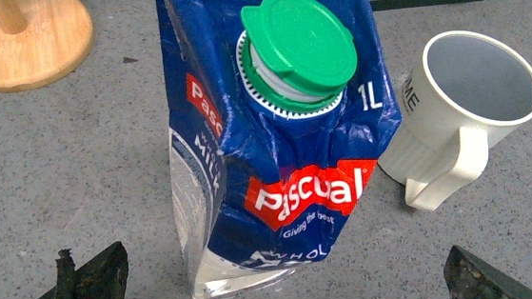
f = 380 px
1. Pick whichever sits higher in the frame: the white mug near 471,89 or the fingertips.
The white mug near 471,89 is higher in the frame.
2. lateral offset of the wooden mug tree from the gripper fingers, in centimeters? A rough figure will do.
21 cm left, approximately.
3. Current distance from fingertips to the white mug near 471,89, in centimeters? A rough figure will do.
Roughly 27 cm.
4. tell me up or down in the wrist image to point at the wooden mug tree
Up from the camera's view.
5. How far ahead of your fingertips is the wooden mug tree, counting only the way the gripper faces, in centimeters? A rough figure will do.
About 27 cm along the axis.
